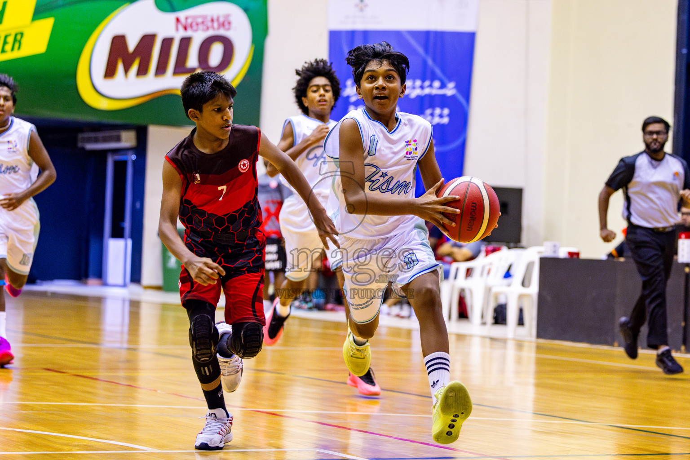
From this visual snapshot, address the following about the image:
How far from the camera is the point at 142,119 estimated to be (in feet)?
45.4

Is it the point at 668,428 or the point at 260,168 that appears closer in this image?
the point at 668,428

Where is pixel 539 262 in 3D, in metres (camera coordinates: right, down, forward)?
(2.25, 0.37, 9.19)

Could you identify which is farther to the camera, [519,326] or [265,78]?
[265,78]

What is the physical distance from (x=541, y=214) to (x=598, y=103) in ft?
6.74

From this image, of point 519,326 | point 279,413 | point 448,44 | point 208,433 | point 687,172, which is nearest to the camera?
point 208,433

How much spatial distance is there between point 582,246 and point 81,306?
25.1ft

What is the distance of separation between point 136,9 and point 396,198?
1160 cm

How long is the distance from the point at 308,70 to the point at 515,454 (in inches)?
135

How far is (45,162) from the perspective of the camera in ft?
18.5

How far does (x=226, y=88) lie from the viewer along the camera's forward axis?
3.30 metres

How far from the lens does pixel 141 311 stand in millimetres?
10422

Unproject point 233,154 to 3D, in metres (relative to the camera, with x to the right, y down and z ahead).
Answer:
(-0.47, -0.32, 3.38)

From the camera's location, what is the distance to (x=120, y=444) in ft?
10.1

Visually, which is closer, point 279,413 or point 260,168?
point 279,413

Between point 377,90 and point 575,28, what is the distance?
1049 centimetres

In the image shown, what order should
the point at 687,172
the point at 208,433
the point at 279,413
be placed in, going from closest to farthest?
the point at 208,433
the point at 279,413
the point at 687,172

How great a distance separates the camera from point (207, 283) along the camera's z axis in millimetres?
2906

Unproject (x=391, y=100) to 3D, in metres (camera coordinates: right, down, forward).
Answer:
(0.20, -0.57, 3.53)

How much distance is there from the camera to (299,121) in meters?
5.47

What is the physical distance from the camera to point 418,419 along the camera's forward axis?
399 cm

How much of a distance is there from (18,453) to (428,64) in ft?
37.9

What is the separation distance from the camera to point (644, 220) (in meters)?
6.47
